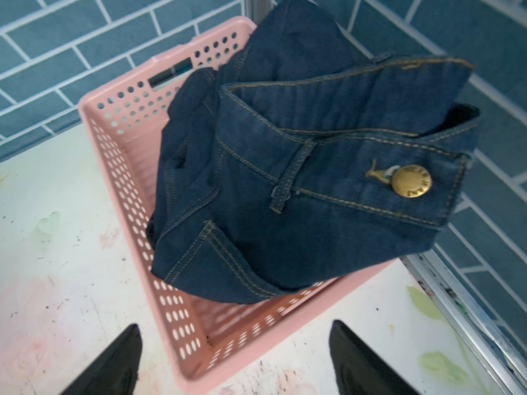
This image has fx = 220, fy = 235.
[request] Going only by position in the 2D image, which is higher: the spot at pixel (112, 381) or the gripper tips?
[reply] the gripper tips
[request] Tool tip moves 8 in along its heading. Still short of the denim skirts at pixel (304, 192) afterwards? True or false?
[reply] false
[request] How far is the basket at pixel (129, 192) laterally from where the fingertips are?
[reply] left 5 in
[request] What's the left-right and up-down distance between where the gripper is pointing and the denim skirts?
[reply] right 2 in / up 1 in
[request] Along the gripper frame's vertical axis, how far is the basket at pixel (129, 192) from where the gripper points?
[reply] down 1 in
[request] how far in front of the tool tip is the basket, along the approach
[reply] about 8 in
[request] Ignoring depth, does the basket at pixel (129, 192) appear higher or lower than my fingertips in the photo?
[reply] higher
